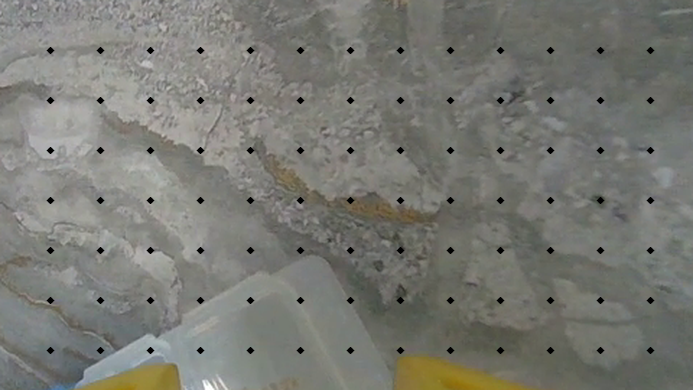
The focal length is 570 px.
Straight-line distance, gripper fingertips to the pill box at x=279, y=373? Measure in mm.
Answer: 31
